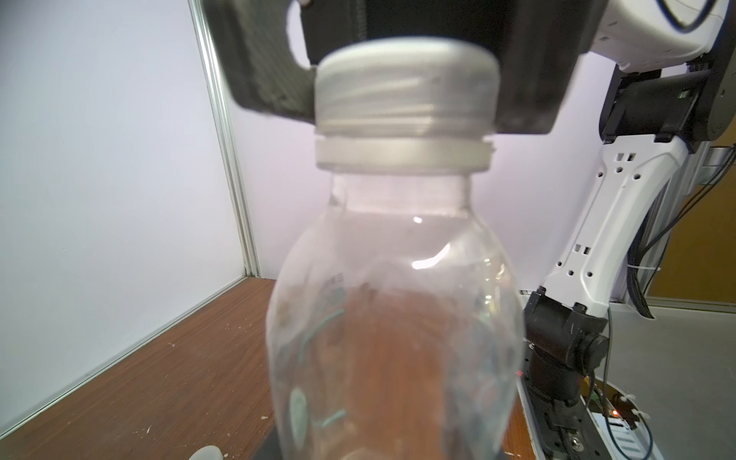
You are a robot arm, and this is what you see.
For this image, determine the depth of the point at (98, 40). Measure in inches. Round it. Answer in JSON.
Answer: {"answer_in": 17}
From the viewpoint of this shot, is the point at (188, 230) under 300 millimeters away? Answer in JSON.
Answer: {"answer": false}
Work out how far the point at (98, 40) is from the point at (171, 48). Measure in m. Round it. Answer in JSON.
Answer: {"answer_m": 0.13}
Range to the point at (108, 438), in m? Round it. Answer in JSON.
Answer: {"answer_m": 0.36}
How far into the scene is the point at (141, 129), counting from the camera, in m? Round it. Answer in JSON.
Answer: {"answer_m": 0.51}
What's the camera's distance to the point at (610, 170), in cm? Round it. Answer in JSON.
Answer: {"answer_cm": 28}
